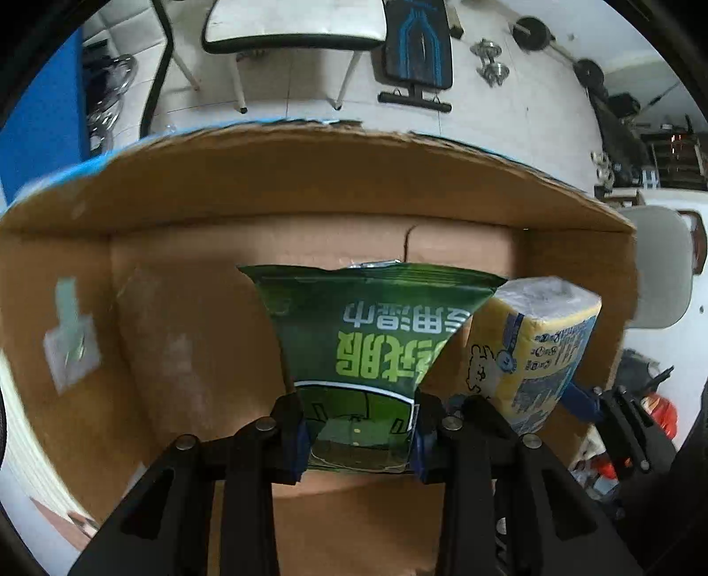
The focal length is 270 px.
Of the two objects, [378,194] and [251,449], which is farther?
[378,194]

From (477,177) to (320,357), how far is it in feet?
0.246

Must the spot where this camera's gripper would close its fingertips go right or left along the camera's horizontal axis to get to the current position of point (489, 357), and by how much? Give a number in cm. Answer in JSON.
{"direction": "right", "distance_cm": 5.8}

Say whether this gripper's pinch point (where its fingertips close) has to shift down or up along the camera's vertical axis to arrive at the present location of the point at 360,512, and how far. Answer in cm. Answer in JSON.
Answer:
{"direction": "down", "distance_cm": 14.4}

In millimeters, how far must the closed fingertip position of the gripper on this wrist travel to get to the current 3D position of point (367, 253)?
69

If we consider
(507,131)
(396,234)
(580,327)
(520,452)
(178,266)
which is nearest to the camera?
(520,452)

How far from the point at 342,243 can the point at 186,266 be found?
0.307 feet

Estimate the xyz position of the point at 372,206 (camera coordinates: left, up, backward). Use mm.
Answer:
(-9, 46, -133)

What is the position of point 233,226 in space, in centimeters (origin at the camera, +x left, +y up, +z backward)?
(6.8, 4.0, -13.9)

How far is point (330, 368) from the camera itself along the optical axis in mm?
76

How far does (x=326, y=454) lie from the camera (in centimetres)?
8.7

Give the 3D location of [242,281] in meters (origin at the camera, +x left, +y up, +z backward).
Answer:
(0.065, 0.009, -0.148)

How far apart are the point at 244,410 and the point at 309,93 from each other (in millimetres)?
936

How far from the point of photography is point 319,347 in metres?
0.076

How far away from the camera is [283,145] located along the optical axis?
0.055 m

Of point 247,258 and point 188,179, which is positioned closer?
point 188,179

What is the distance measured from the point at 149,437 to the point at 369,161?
0.223 m

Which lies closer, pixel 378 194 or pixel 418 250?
pixel 378 194

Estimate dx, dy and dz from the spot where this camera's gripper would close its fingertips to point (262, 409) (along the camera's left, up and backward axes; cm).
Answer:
(6.3, -4.1, -3.7)

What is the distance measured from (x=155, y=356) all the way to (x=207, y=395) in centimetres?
4.5

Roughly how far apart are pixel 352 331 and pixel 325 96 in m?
0.951

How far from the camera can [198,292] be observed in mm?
142

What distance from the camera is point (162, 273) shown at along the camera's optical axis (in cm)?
13.2

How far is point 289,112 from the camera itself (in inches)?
28.26

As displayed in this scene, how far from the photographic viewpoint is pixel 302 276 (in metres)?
0.077

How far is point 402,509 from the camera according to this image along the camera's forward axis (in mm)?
177

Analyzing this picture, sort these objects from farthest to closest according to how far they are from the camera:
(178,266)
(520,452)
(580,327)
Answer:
(178,266)
(580,327)
(520,452)
